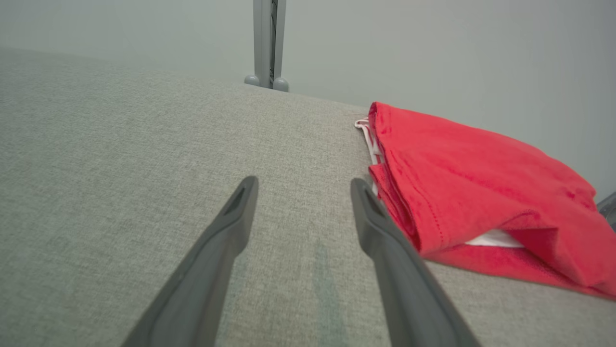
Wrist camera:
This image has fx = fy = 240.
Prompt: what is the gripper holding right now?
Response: nothing

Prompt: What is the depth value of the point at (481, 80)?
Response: 501 mm

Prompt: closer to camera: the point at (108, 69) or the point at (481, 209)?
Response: the point at (481, 209)

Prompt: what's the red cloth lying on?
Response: a grey speckled surface

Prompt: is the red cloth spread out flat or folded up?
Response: folded up

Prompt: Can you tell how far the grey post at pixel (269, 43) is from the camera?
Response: 528 mm

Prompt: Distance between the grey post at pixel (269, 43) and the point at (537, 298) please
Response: 583 mm

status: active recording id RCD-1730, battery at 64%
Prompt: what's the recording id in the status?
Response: the recording id is RCD-1730.

